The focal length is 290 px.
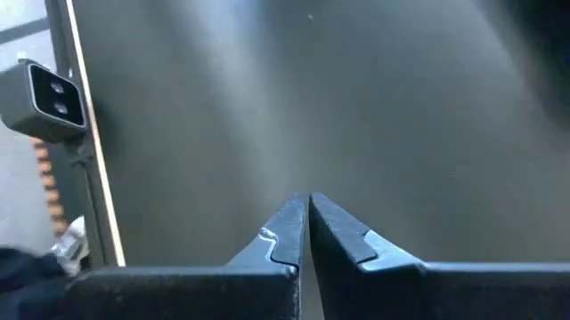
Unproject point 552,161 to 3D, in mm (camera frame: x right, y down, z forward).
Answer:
(195, 0, 208)

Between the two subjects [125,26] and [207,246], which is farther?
[125,26]

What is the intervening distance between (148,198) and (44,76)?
119 mm

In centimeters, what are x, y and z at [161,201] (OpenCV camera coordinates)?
(-9.7, 3.2, 22.8)

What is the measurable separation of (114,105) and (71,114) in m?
0.033

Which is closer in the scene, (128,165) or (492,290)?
(492,290)

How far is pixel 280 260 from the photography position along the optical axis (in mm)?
60

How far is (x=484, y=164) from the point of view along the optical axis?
212 mm

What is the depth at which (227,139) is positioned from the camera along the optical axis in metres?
0.234

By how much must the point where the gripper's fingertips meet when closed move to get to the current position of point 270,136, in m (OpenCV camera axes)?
(-0.022, -0.038, 0.122)

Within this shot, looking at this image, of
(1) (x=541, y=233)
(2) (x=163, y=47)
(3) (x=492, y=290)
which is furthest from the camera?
(2) (x=163, y=47)

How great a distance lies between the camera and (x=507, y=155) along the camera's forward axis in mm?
212

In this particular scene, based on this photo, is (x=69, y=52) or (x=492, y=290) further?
(x=69, y=52)

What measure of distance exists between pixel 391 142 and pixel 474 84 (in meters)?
0.082

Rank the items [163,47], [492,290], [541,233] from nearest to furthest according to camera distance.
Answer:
[492,290], [541,233], [163,47]

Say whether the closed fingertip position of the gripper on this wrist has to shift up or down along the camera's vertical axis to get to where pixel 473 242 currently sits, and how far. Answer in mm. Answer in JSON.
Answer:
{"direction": "down", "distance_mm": 39}

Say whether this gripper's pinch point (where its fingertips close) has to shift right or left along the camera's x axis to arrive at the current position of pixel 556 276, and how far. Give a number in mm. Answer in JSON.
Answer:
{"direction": "right", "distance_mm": 22}

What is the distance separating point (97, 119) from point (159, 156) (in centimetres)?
7.0

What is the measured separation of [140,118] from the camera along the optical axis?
0.805 feet

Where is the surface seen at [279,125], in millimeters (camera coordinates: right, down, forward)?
(-4, -28, 233)

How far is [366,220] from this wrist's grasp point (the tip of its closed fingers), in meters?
0.116

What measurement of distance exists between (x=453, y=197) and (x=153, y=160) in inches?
9.20

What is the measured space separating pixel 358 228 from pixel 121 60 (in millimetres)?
271

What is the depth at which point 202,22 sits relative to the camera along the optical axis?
261mm

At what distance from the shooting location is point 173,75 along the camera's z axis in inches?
9.91

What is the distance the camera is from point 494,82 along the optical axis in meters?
0.225

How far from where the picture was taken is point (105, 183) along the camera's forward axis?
9.28 inches
